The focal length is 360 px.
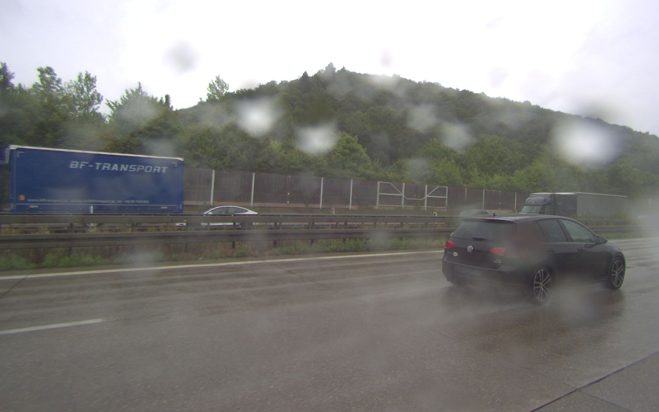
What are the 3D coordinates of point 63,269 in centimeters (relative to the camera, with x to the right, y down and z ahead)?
(-550, 126, 746)

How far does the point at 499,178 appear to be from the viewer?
5764cm

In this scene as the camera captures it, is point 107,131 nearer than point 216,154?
Yes

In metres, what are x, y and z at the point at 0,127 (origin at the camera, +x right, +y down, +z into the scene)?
(-26.45, -6.05, 29.05)

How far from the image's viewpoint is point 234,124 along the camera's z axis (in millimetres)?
37067

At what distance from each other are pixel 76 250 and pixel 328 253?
632 cm

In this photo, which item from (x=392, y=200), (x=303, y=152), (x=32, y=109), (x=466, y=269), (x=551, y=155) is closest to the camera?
(x=466, y=269)

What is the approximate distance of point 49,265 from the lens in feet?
26.3

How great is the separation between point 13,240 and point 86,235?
1.32 metres

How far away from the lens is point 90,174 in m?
19.2

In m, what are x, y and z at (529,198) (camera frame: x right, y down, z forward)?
(34.06, -1.34, 60.68)

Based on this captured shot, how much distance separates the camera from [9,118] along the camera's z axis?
2964cm

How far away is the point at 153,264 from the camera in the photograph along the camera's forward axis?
840cm

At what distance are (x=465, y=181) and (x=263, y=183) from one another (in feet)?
104

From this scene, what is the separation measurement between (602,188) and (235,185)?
3060 inches

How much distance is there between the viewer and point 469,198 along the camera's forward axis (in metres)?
53.2

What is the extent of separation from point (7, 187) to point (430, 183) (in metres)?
43.4

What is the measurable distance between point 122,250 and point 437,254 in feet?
26.7

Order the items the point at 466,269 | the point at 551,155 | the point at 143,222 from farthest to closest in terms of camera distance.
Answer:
the point at 551,155 → the point at 143,222 → the point at 466,269

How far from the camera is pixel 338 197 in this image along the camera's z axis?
41.8m

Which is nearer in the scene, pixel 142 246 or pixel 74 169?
pixel 142 246

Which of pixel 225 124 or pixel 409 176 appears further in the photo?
pixel 409 176

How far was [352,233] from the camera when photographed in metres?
12.5
